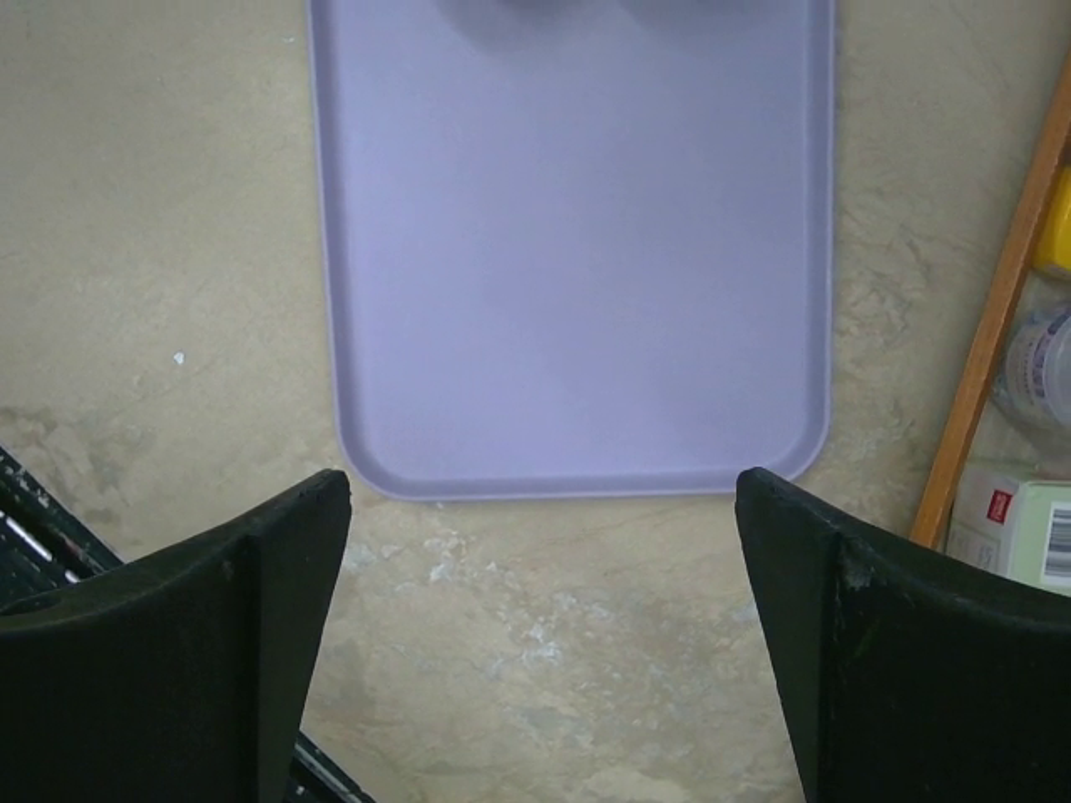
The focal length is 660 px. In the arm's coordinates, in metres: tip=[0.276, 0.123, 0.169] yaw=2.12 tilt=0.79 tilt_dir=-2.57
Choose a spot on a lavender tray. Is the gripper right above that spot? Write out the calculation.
Lavender tray: pixel (578, 191)
Going straight down, the gripper lands at: (554, 410)
Error right in the image ~ 0.012 m
Error up in the image ~ 0.098 m
Image right, in the arm's axes = (cos(yaw), sin(yaw)) = (cos(2.12), sin(2.12)) = (-0.522, 0.853)
Image up, in the arm's axes = (-sin(yaw), cos(yaw)) = (-0.853, -0.522)
Move = error right * image right + error up * image up = 0.012 * (-0.522, 0.853) + 0.098 * (-0.853, -0.522) = (-0.090, -0.041) m
Goal = tip + move = (0.276, 0.123) + (-0.090, -0.041) = (0.186, 0.082) m
Length of the move = sqrt((-0.090)**2 + (-0.041)**2) = 0.099 m
Lined up (within 0.02 m)? 0.099 >= 0.02, so no
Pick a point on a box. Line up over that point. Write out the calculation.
Box: pixel (1009, 527)
Going straight down, the gripper lands at: (554, 410)
Error right in the image ~ 0.179 m
Error up in the image ~ -0.041 m
Image right, in the arm's axes = (cos(yaw), sin(yaw)) = (cos(2.12), sin(2.12)) = (-0.522, 0.853)
Image up, in the arm's axes = (-sin(yaw), cos(yaw)) = (-0.853, -0.522)
Move = error right * image right + error up * image up = 0.179 * (-0.522, 0.853) + (-0.041) * (-0.853, -0.522) = (-0.058, 0.174) m
Goal = tip + move = (0.276, 0.123) + (-0.058, 0.174) = (0.218, 0.297) m
Length of the move = sqrt((-0.058)**2 + 0.174**2) = 0.183 m
Lined up before the move (within 0.02 m)? 0.183 >= 0.02, so no
